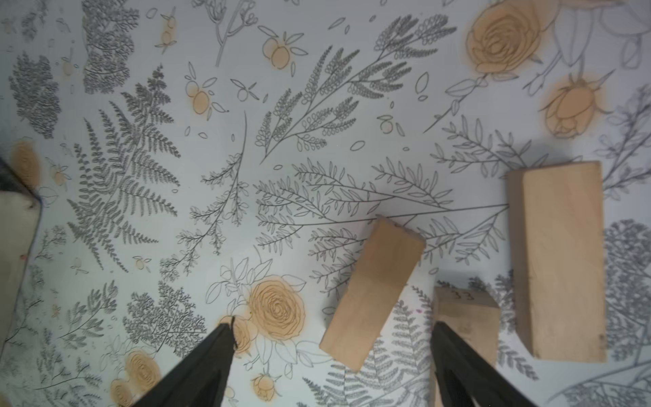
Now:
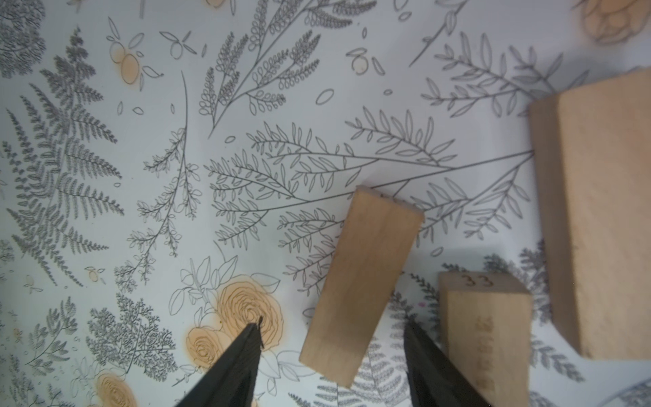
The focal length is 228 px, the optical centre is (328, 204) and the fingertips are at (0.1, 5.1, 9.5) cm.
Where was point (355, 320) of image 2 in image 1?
[367, 319]
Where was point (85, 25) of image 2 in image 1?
[167, 64]
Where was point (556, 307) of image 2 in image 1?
[519, 321]
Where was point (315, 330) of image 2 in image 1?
[334, 324]
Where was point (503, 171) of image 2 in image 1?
[486, 216]
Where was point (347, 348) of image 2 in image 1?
[359, 342]
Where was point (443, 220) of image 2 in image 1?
[440, 248]
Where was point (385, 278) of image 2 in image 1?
[394, 288]
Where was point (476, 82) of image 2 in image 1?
[470, 151]
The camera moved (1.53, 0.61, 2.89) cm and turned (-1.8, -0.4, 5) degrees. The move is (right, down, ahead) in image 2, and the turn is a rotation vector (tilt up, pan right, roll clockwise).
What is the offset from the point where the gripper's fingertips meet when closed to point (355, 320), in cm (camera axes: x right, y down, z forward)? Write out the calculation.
Match in image 1: (367, 319)
Lens distortion: small
With the camera's turn undone = (367, 319) rotated by (1.8, 0.4, -5) degrees = (377, 306)
Disparity in x = 377 - 355 = 22 px
Pixels from centre = 377 - 328 = 49 px
Depth = (focal length * move right - pixels from centre * move ahead) / disparity = (228 * 1.53 - 49 * 2.89) / 22 = (348.84 - 141.61) / 22 = 207.23 / 22 = 9.4 cm
Right of the camera ~ 1.1 cm
Down from the camera ~ 4.5 cm
Offset = (right, down, depth) - fingertips = (1.1, 4.5, 9.4) - (0.1, 5.1, 9.5) = (1.0, -0.6, -0.1) cm
Would closing now pinch that exact spot? yes
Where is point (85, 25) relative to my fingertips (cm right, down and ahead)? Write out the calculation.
Match in image 1: (167, 64)
Lens distortion: small
With the camera's turn undone = (167, 64) rotated by (1.8, 0.4, -5) degrees = (154, 70)
Disparity in x = 154 - 85 = 69 px
Pixels from centre = 154 - 328 = -174 px
Depth = (focal length * move right - pixels from centre * move ahead) / disparity = (228 * 1.53 - (-174) * 2.89) / 69 = (348.84 - (-502.86)) / 69 = 851.7 / 69 = 12.3 cm
Right of the camera ~ -13.2 cm
Down from the camera ~ -9.0 cm
Offset = (right, down, depth) - fingertips = (-13.2, -9.0, 12.3) - (0.1, 5.1, 9.5) = (-13.3, -14.1, 2.8) cm
Would closing now pinch that exact spot? no
